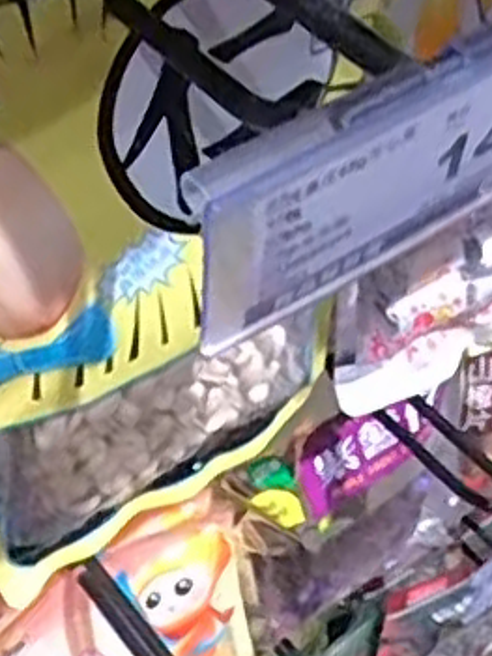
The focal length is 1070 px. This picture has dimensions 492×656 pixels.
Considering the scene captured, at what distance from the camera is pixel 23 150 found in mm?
289

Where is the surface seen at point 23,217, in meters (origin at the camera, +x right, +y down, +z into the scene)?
(-0.060, -0.029, 0.300)

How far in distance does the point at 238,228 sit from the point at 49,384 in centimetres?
17.9

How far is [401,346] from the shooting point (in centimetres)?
45.5

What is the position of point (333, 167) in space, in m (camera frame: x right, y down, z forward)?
(0.014, -0.026, 0.178)

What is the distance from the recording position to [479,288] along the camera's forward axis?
1.493ft

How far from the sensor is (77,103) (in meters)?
0.292

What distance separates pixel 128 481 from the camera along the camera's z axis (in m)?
0.408

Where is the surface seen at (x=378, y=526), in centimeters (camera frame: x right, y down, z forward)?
(8.4, 12.5, 66.3)

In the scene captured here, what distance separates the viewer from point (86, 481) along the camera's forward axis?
39.4cm

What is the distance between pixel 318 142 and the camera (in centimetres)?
17.3

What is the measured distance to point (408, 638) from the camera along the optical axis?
92.2 centimetres

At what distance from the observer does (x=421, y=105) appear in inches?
7.15
